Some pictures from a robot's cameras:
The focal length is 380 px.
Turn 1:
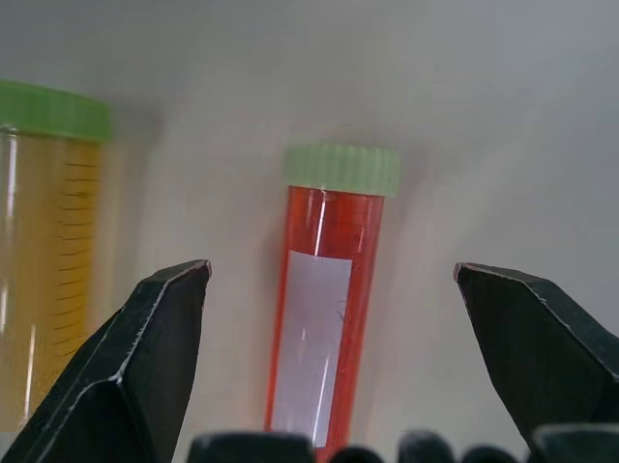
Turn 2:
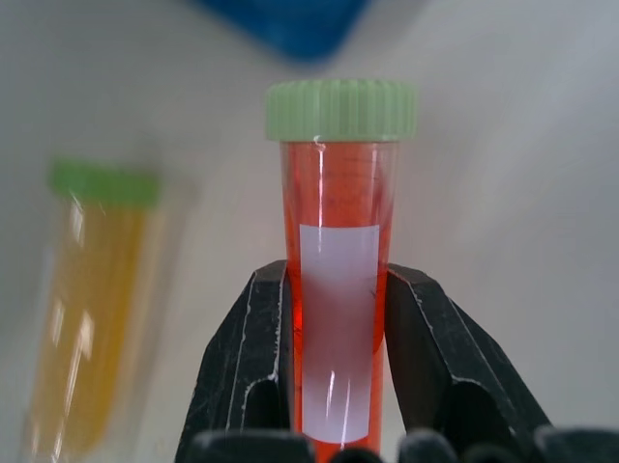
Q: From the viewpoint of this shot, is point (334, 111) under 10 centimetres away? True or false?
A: true
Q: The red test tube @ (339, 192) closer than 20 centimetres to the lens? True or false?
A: true
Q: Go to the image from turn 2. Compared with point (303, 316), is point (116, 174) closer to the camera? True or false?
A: false
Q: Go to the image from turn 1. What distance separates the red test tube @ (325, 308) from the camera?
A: 11.6 centimetres
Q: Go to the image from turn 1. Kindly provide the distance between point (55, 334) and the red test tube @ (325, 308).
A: 8.5 centimetres
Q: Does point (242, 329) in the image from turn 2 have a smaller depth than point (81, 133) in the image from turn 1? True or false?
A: true
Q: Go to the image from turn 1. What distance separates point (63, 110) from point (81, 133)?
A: 0.8 centimetres
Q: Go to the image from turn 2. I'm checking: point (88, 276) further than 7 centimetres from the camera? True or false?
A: true
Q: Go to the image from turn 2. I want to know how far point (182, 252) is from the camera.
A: 14.1 centimetres
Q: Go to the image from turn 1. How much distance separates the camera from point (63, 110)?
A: 10.3 centimetres
